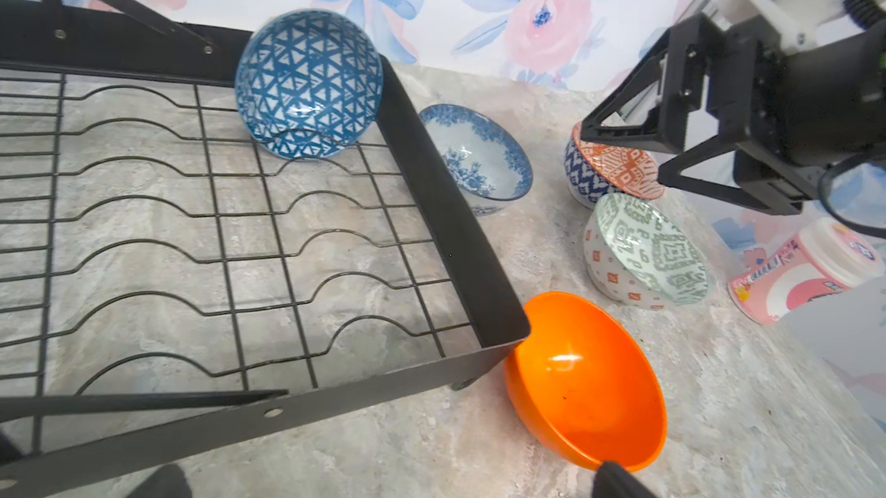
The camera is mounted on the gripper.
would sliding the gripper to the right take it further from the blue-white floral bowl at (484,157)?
No.

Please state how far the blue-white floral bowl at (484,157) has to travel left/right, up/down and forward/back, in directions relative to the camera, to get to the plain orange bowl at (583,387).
Right 4.7 centimetres, down 18.3 centimetres and back 11.6 centimetres.

